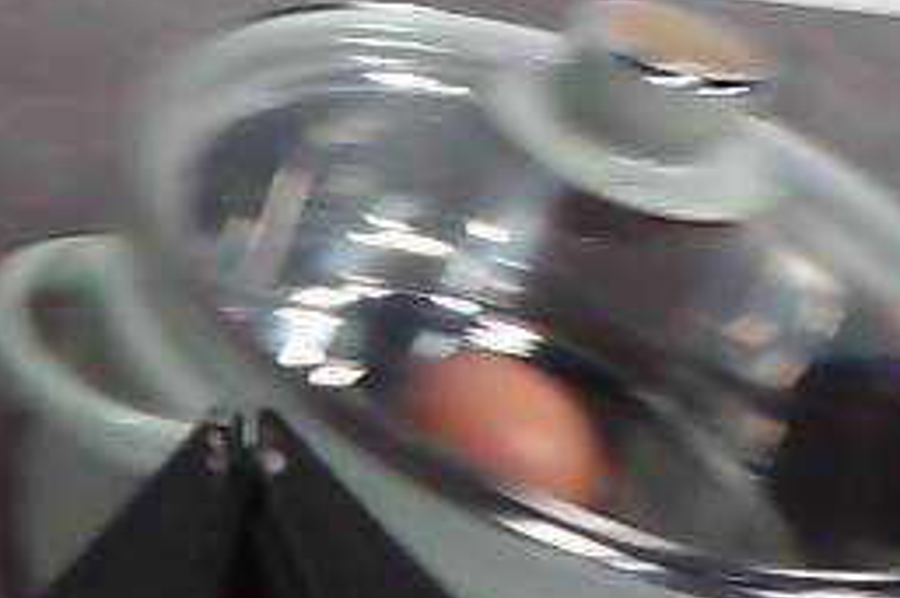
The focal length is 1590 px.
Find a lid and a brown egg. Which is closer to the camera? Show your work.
Lid: at (726, 375), depth ≈ 46.5 cm
Brown egg: at (502, 410), depth ≈ 41.0 cm
Compare the depths: 41.0 < 46.5
Closer: brown egg
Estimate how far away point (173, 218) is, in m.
0.356
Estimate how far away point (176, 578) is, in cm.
9.9
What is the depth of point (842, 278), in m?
0.455
